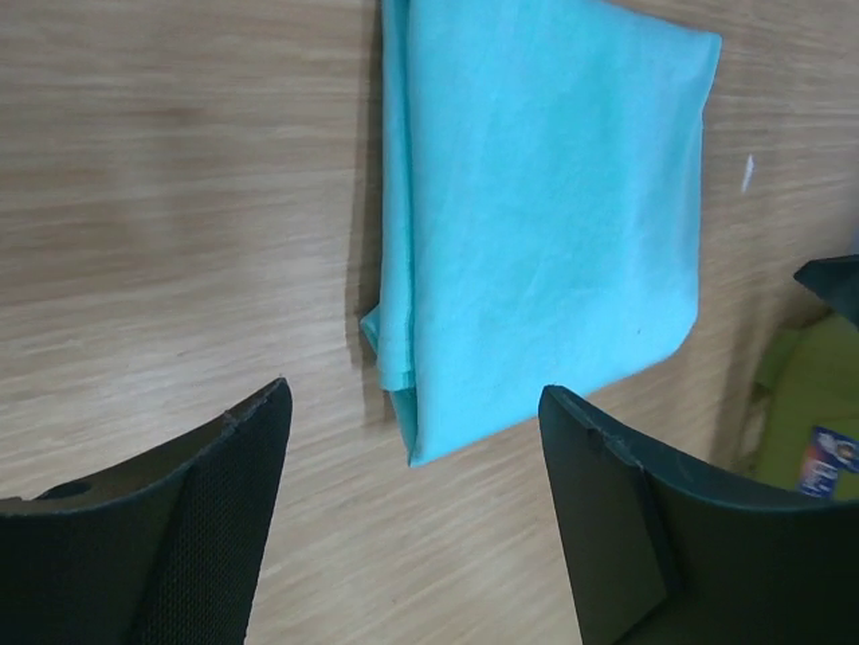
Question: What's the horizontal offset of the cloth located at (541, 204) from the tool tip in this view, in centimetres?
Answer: 5.6 centimetres right

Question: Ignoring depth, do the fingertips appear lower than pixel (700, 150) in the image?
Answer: yes

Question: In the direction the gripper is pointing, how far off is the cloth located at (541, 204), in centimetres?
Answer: 11.8 centimetres

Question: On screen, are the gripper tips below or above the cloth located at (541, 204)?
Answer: below

